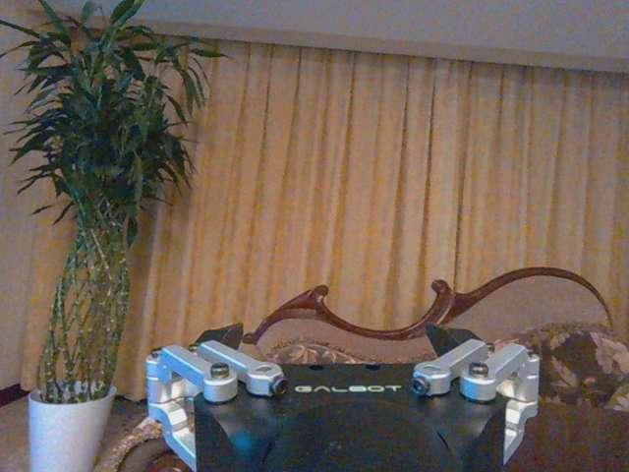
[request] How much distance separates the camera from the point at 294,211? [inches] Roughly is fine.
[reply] 94 inches
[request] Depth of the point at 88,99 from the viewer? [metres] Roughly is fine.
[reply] 1.59 metres
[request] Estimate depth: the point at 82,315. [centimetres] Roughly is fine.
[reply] 180 centimetres
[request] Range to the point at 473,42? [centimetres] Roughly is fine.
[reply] 214 centimetres
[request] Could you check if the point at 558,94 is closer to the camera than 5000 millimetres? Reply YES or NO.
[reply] YES
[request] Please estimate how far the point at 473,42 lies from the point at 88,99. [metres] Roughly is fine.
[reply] 1.96 metres
